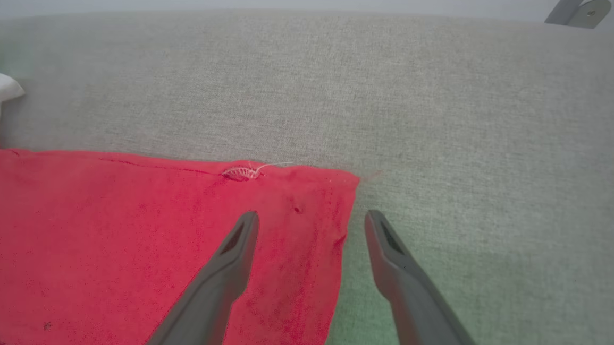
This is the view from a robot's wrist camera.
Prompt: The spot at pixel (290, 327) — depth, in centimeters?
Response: 12.6

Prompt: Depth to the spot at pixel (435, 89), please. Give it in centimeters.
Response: 18.7

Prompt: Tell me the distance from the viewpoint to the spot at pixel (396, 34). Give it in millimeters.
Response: 215

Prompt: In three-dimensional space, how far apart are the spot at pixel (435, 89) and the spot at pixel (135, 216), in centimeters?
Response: 21.9

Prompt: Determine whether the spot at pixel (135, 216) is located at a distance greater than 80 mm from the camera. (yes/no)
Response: Yes.

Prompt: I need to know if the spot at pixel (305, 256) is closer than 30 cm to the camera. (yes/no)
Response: Yes.

